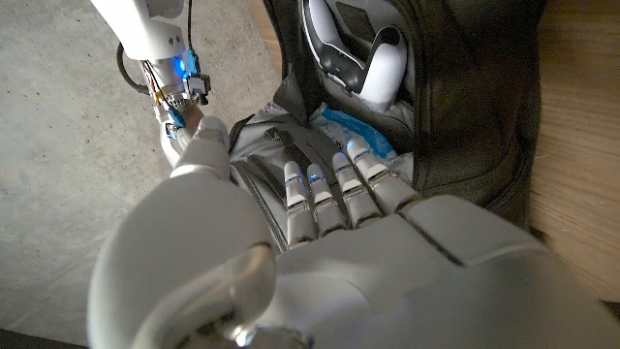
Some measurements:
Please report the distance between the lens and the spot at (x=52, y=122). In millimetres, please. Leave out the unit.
673

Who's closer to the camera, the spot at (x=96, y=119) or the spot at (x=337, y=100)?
spot at (x=337, y=100)

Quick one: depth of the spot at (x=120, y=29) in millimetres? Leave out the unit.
278

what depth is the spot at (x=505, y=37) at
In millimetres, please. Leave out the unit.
146

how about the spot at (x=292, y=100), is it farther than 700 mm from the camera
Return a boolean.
false

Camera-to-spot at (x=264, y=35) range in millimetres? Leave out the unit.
772

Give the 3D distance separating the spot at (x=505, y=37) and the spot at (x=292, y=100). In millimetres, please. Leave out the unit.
283

